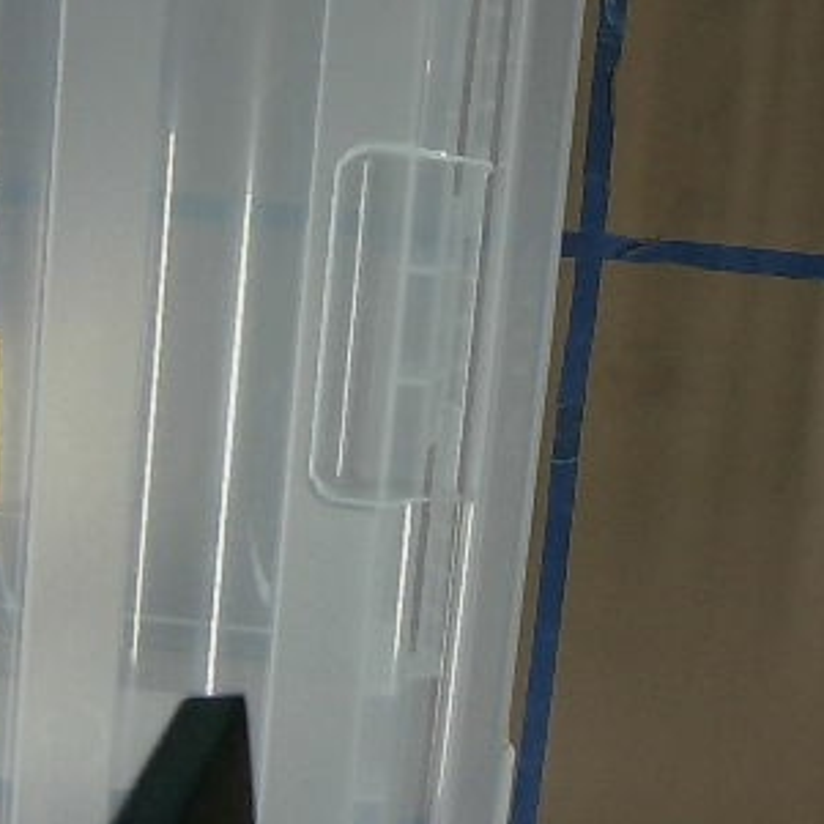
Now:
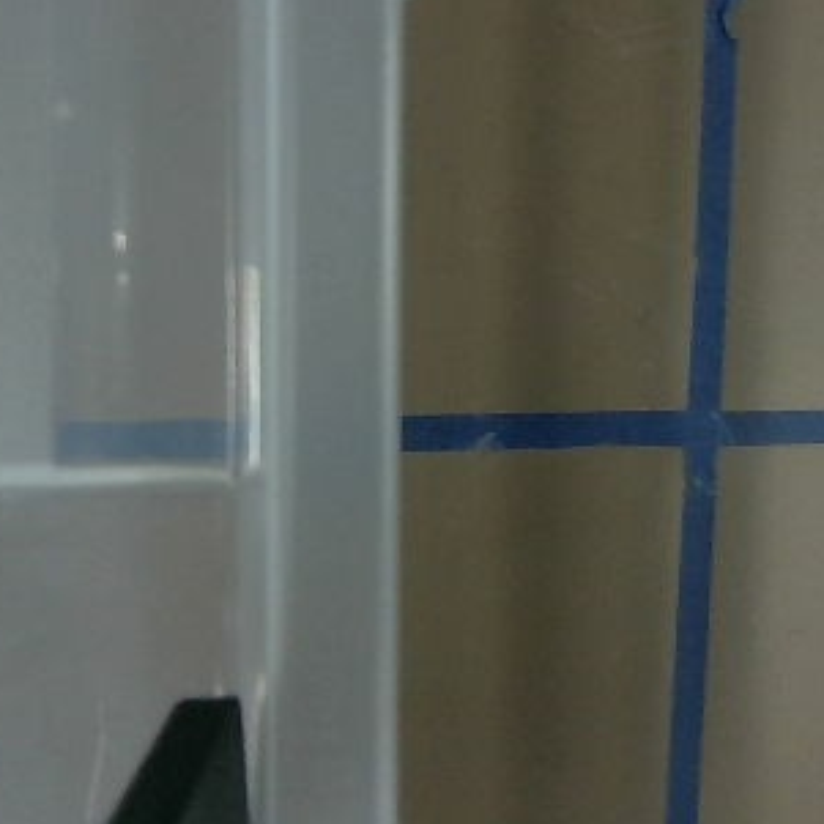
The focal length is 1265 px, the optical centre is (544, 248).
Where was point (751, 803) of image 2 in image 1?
out of view
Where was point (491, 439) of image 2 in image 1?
out of view
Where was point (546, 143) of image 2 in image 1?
out of view
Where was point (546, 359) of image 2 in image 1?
out of view
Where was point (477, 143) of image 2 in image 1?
out of view
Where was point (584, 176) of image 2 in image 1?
out of view
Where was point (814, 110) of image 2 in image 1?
out of view
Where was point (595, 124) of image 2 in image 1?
out of view
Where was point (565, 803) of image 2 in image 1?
out of view
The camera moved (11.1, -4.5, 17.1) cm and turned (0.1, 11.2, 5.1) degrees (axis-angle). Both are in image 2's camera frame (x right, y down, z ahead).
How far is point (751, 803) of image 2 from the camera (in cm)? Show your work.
Same point in image 1: out of view, so can't triangulate
Depth ≈ 36.8 cm
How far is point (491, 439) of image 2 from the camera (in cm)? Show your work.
Same point in image 1: out of view, so can't triangulate
Depth ≈ 33.8 cm
